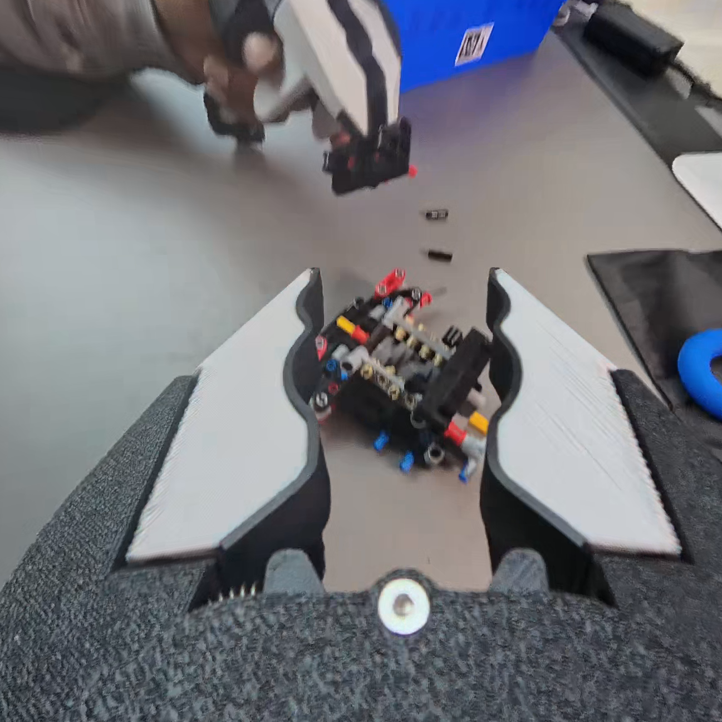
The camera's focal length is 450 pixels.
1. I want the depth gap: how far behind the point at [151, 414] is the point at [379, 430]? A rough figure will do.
14 cm
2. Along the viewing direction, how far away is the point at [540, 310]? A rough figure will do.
11 cm
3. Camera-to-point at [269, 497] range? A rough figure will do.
7 cm
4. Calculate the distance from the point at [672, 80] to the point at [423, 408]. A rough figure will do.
58 cm
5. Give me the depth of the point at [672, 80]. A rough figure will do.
47 cm
